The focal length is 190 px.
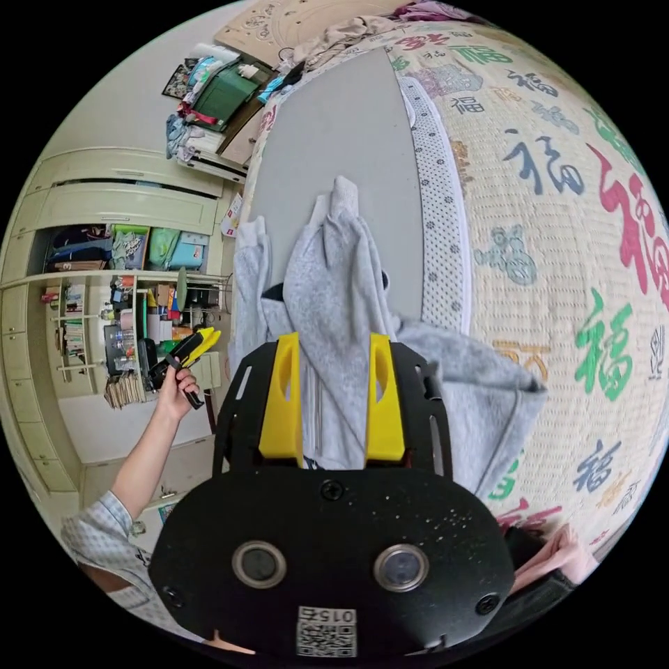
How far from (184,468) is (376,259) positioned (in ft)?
8.81

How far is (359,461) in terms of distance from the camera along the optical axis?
9.29 inches

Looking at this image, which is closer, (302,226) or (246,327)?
(302,226)

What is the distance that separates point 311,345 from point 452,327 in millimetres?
177

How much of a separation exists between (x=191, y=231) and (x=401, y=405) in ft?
6.91

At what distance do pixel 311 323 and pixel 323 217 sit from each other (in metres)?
0.16

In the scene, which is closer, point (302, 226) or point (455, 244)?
point (455, 244)

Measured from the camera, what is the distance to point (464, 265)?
161 millimetres

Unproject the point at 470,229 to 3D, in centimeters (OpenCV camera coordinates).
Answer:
(13.6, -11.3, 15.3)

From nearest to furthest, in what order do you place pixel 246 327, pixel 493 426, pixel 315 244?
pixel 493 426, pixel 315 244, pixel 246 327

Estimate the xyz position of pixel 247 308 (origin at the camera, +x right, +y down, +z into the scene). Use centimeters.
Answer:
(-19.5, -6.9, 39.6)

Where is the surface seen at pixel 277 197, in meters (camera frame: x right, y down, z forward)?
(-0.124, -0.296, 0.333)

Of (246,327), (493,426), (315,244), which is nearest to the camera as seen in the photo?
(493,426)

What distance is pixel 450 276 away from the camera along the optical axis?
16.8 cm

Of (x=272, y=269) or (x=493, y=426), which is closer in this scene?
(x=493, y=426)

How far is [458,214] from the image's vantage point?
155mm

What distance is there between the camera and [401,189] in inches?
7.26

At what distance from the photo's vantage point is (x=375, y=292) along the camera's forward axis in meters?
0.20

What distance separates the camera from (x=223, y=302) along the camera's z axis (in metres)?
1.61

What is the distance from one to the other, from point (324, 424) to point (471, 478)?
208mm

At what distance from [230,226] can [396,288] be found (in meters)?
1.57

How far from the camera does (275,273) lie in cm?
33.5

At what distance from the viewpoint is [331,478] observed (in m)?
0.05
